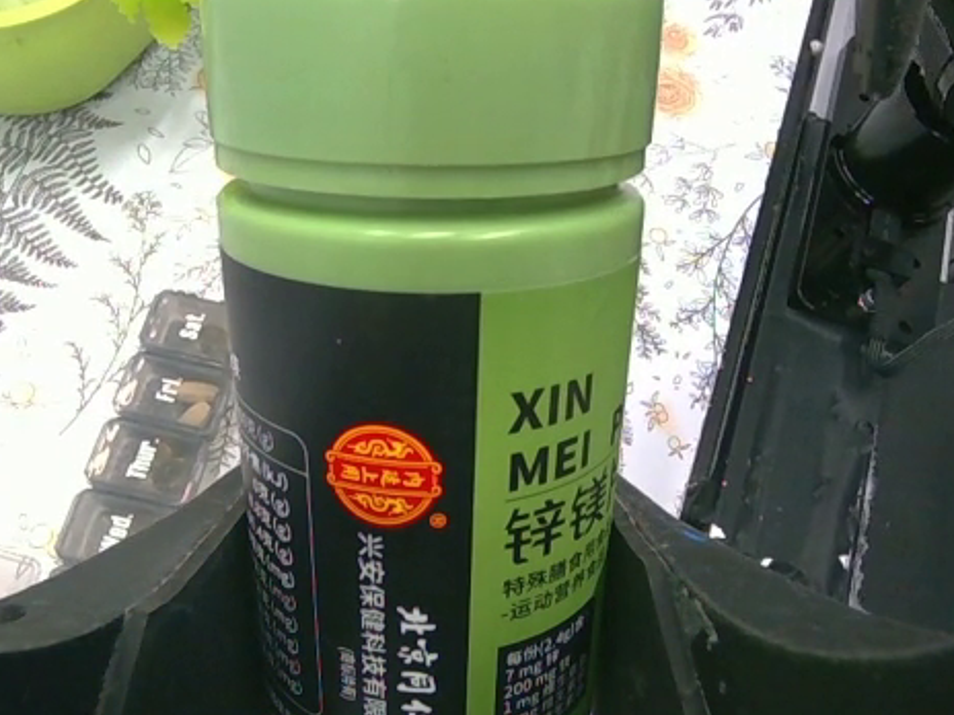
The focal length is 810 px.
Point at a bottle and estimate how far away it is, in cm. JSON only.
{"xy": [414, 385], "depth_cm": 7.8}
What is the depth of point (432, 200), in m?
0.071
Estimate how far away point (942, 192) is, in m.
0.390
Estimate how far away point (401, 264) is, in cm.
7.3
